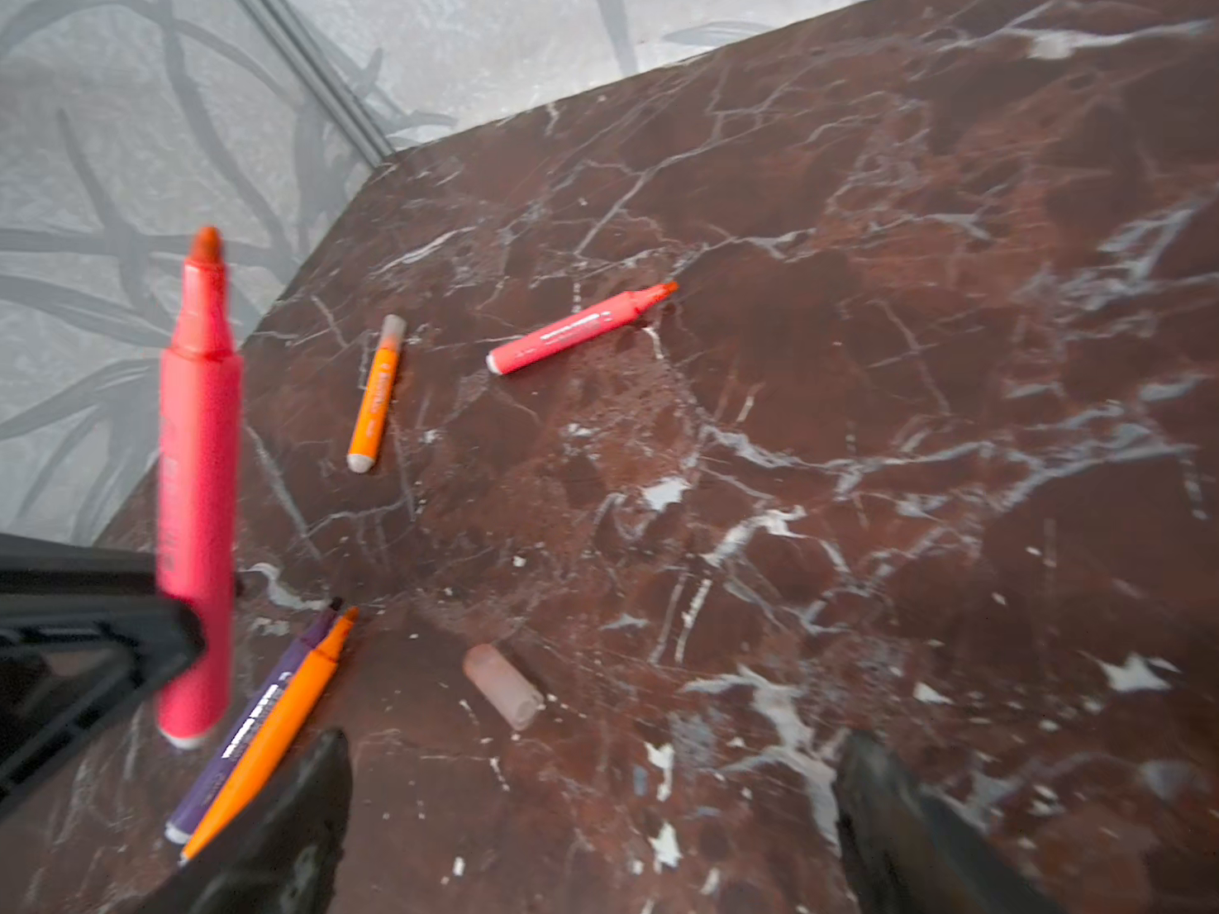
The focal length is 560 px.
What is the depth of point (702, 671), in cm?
20.5
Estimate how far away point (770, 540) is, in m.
0.219
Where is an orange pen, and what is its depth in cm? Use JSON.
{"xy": [377, 392], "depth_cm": 39.7}
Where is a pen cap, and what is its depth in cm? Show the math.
Location: (501, 683)
Edge pixels: (467, 651), (534, 718)
Size in the image = sqrt((534 - 467)**2 + (718 - 651)**2) = 95 px
Real size ~ 3.9 cm
Distance from the camera = focal length * real size / size in the image = 560 * 3.9 / 95 = 23.0 cm
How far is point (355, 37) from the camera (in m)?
0.633
